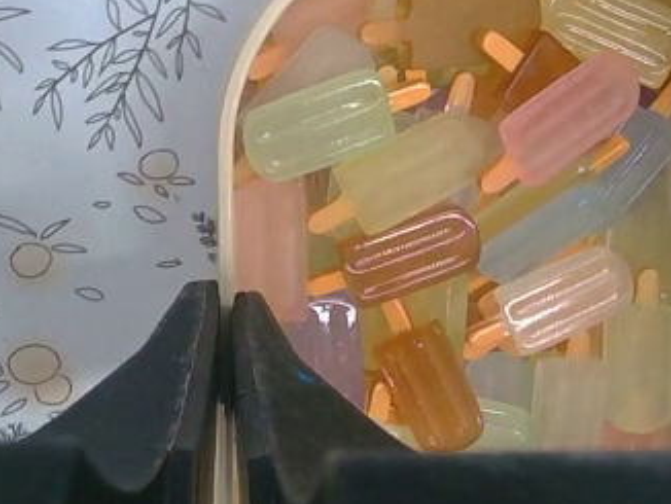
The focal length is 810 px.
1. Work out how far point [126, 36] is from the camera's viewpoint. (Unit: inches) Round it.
Roughly 6 in.
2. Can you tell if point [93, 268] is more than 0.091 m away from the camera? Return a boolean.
True
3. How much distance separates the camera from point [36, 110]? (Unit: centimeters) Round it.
Approximately 16 cm.
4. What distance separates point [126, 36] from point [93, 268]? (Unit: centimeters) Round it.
5 cm
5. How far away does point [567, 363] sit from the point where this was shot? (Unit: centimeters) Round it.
18 cm or so.
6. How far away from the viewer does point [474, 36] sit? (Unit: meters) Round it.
0.15 m, roughly.
